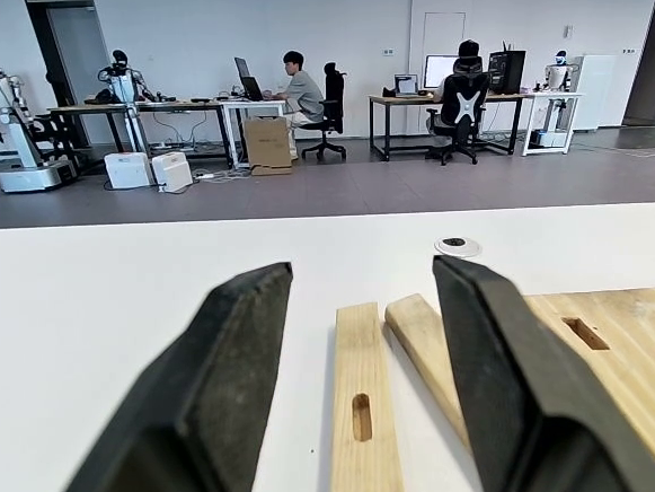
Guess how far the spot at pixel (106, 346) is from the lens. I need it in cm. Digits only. 28.7
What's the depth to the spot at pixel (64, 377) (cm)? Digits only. 25.9
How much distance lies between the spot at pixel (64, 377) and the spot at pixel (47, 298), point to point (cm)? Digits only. 13.3
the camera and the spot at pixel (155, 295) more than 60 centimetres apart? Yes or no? No
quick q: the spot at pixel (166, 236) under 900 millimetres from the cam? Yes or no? Yes
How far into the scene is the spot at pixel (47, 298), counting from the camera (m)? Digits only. 0.352
